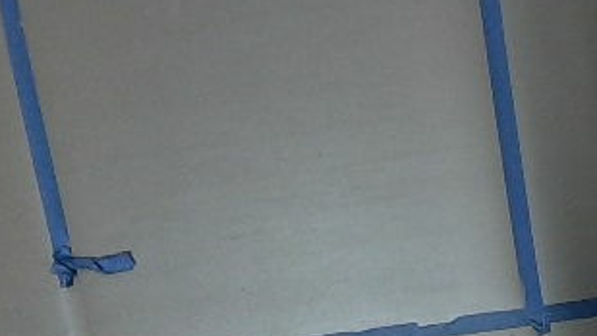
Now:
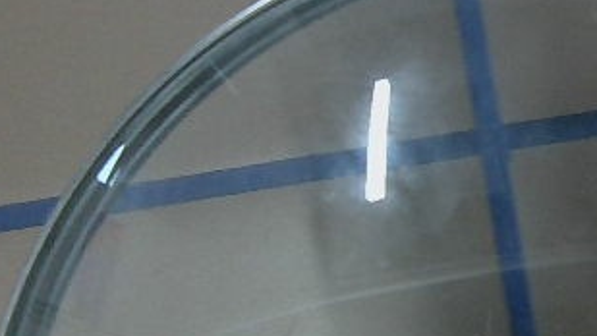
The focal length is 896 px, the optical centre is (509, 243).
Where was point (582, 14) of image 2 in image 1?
out of view
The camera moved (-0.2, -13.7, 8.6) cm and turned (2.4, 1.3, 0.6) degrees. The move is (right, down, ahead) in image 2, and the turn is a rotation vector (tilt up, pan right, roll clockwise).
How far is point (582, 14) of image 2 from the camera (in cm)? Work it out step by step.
In image 1: out of view, so can't triangulate
Estimated depth ~ 31.1 cm
